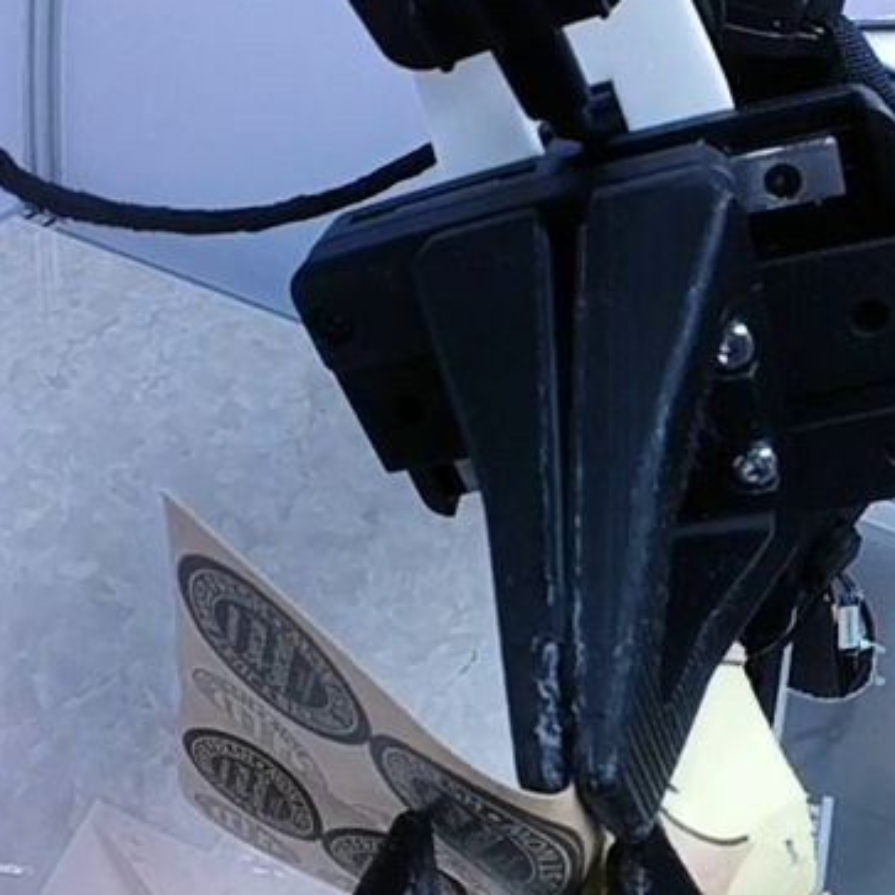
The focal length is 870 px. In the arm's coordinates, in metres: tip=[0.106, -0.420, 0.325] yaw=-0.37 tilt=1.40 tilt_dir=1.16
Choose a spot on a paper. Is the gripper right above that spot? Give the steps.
Paper: pixel (304, 760)
Going straight down, the gripper lands at: (524, 842)
Error right in the picture ≈ -0.027 m
Error up in the picture ≈ 0.009 m
Picture right, in the arm's axes = (cos(yaw), sin(yaw)) = (cos(-0.37), sin(-0.37)) = (0.932, -0.362)
Picture up, in the arm's axes = (-sin(yaw), cos(yaw)) = (0.362, 0.932)
Move = error right × picture right + error up × picture up = -0.027 × (0.932, -0.362) + 0.009 × (0.362, 0.932) = (-0.022, 0.018) m
Target = tip + move = (0.106, -0.420) + (-0.022, 0.018) = (0.084, -0.402) m
Length of the move = √((-0.022)² + 0.018²) = 0.028 m
Lined up (within 0.02 m)? 0.028 ≥ 0.02, so no
